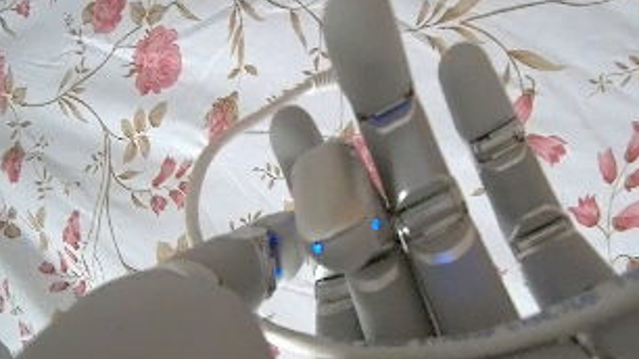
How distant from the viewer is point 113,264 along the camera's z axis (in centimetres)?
44.6

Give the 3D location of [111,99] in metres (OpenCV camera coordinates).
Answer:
(-0.209, -0.071, 0.484)

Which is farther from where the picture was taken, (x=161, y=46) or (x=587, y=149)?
(x=161, y=46)

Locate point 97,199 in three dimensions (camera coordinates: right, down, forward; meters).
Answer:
(-0.223, 0.021, 0.469)

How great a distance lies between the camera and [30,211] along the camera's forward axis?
50.4cm

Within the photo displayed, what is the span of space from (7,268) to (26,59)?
0.707ft

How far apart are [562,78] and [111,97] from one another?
405 millimetres

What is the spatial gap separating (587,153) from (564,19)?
8.4cm

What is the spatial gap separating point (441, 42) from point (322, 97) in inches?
3.85

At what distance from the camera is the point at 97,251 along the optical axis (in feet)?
1.499

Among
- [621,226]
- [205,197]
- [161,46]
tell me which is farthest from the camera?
[161,46]

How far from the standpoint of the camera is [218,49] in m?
0.438

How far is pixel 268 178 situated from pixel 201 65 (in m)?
0.121

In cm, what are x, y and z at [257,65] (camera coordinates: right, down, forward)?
(-5.3, -8.7, 41.9)

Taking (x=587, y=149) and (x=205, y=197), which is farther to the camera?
(x=205, y=197)

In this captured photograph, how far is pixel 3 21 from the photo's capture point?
568 mm

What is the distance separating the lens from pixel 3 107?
552 mm

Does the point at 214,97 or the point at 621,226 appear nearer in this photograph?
the point at 621,226

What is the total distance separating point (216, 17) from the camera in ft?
1.452

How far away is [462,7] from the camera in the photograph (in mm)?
355

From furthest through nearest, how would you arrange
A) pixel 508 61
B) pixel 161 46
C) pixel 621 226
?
pixel 161 46
pixel 508 61
pixel 621 226

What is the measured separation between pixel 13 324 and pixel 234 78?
35.9 centimetres

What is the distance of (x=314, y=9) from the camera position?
0.403 m
